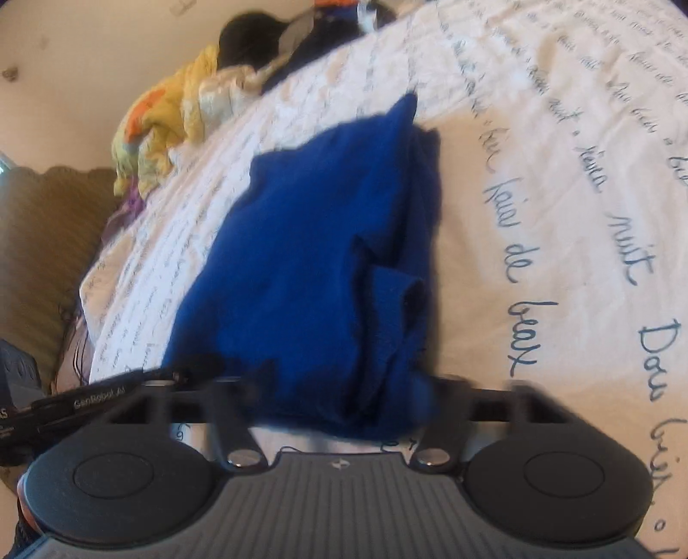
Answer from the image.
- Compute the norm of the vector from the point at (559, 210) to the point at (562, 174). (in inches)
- 1.2 inches
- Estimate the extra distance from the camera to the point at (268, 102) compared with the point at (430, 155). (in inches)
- 15.8 inches
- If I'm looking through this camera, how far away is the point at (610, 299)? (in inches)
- 4.6 inches
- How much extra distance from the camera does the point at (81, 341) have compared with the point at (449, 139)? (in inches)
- 18.7 inches
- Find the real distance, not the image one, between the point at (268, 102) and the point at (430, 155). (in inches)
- 22.3 inches
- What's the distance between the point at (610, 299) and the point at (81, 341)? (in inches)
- 43.1 inches
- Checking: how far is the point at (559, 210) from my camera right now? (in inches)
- 6.0 inches
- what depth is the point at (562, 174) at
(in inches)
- 6.3 inches
